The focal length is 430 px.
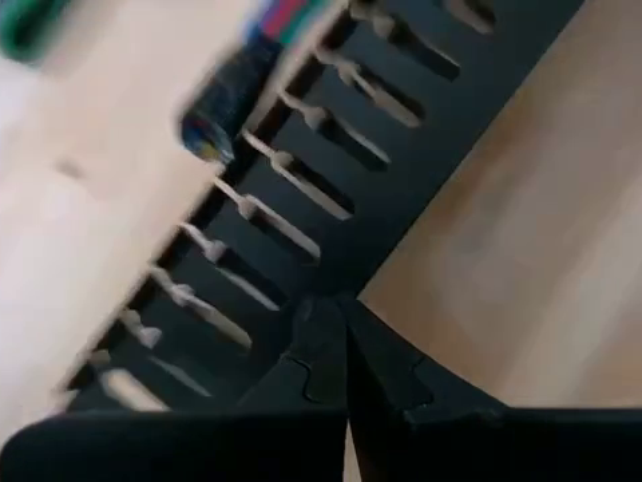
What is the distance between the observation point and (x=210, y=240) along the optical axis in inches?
5.86

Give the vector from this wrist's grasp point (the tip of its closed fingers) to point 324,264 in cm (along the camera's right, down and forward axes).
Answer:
(-0.5, -1.3, 2.9)

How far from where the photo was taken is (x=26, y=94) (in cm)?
19.2

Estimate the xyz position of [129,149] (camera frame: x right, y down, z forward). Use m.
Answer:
(-0.079, -0.038, 0.175)

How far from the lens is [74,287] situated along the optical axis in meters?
0.173

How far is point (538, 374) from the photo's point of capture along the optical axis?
131mm

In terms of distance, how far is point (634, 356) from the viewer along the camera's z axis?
0.415ft

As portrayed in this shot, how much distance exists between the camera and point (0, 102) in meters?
0.195

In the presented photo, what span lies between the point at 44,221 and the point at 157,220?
56 millimetres

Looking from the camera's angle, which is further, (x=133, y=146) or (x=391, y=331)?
(x=133, y=146)

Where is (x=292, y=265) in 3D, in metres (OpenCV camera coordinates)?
(-0.010, 0.008, 0.141)

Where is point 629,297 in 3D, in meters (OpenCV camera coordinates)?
(0.090, 0.017, 0.128)

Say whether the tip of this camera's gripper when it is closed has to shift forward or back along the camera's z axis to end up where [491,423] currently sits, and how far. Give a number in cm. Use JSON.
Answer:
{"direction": "back", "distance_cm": 7.1}

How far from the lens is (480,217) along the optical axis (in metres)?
0.140

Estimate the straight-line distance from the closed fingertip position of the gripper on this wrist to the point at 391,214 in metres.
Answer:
0.042

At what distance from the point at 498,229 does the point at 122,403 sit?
0.140 metres

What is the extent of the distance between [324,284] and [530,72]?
9.5 cm

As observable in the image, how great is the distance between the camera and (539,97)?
0.461 ft

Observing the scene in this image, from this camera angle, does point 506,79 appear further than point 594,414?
Yes

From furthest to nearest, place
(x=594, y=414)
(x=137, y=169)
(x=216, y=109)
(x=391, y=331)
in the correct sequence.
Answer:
1. (x=137, y=169)
2. (x=216, y=109)
3. (x=391, y=331)
4. (x=594, y=414)

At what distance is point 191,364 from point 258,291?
34 mm

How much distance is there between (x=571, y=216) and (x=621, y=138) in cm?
2.7

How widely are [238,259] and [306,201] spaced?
0.030 m

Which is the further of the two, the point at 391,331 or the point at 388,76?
the point at 388,76

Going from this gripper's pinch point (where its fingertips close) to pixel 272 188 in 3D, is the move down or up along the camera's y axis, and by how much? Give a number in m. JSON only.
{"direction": "up", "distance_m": 0.038}

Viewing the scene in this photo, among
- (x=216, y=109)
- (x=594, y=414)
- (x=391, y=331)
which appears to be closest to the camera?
(x=594, y=414)

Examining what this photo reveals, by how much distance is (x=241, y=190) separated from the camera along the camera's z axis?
14.8cm
